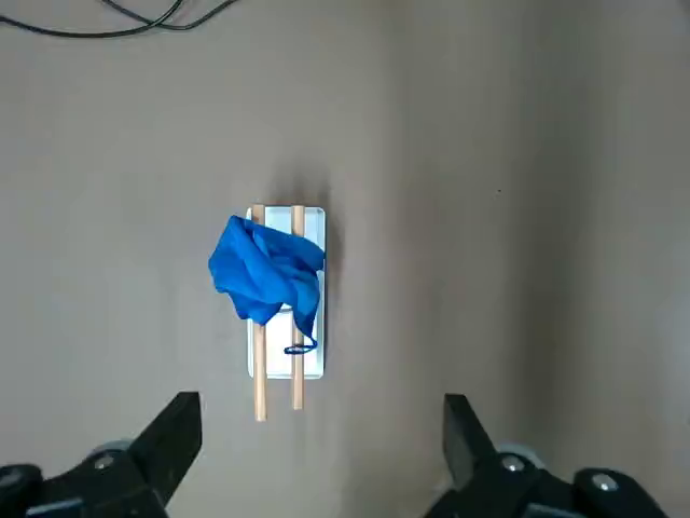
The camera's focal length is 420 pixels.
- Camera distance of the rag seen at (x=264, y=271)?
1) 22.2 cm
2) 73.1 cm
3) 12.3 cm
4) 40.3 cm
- 4)
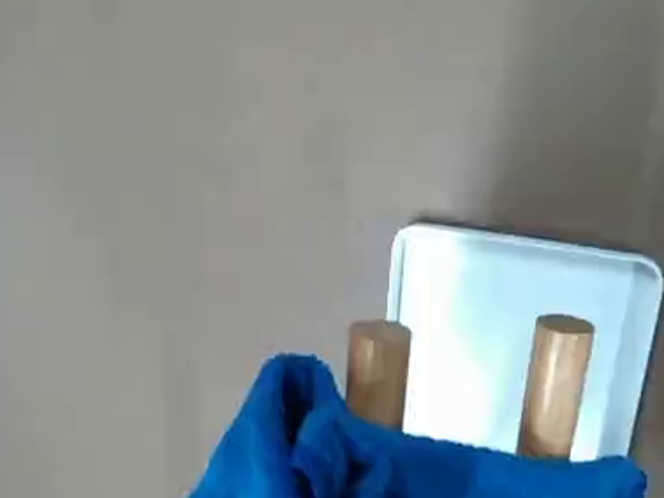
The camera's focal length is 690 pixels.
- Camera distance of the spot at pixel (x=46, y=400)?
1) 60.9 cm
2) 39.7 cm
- 2)
